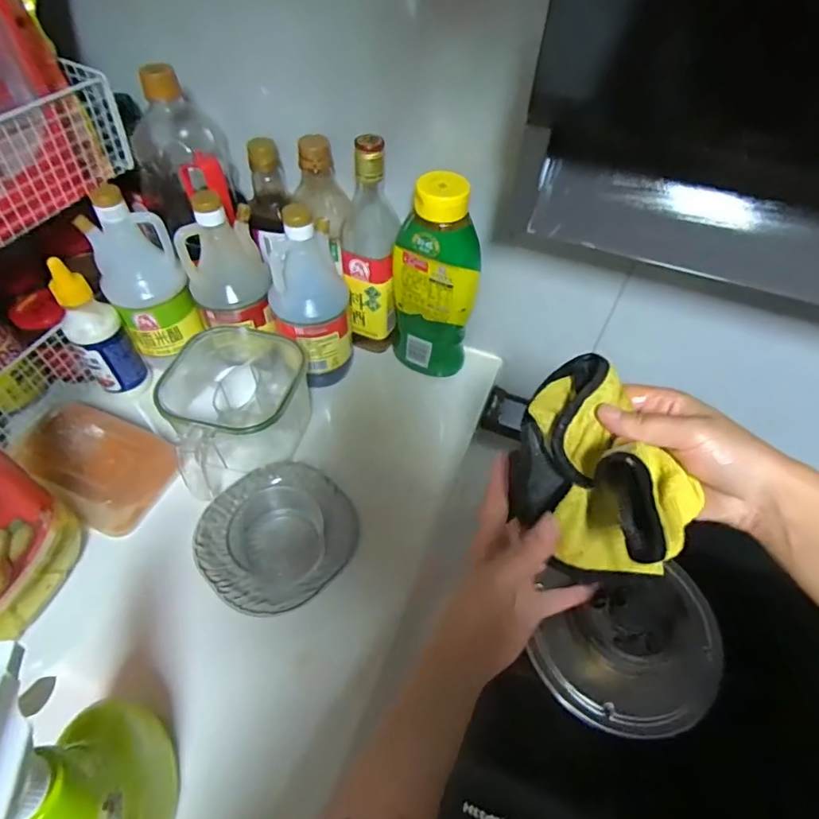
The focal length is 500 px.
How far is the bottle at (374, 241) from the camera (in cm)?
57.3
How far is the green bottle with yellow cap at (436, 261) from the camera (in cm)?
56.1
